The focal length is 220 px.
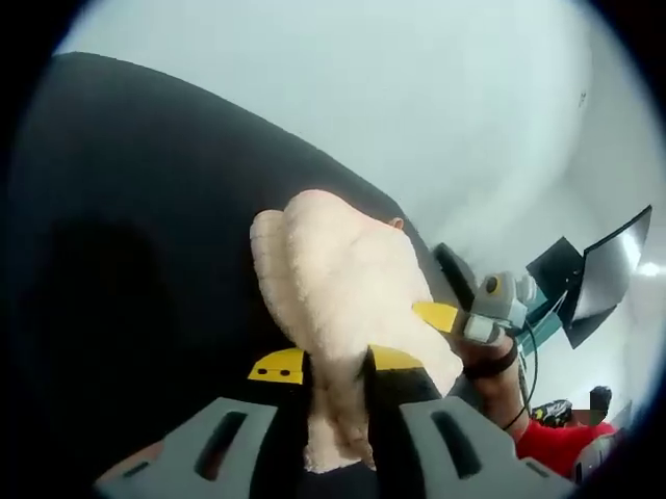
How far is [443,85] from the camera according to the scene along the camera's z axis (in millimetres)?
388

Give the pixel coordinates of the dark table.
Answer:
(125, 260)

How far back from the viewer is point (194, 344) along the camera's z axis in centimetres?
8.8

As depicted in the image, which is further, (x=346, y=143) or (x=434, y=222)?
(x=434, y=222)

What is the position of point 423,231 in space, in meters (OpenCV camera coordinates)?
(0.408, -0.087, 1.011)

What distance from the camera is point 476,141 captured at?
59.3cm

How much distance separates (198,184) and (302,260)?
0.11m

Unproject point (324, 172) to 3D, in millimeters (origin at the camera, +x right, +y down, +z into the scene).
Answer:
(-26, -140, 383)

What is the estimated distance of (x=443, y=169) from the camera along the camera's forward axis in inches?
26.70

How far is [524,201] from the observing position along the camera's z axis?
1.29 metres

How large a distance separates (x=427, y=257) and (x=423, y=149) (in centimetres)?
31.7

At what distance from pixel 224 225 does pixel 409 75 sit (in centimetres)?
48.2

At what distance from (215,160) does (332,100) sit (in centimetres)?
31.0

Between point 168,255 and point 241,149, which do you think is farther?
point 241,149

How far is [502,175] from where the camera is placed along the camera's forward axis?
83.3 centimetres

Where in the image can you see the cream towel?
[338, 301]

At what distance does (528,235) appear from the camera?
1544 mm

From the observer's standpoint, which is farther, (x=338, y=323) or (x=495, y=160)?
(x=495, y=160)

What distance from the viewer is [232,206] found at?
164 mm
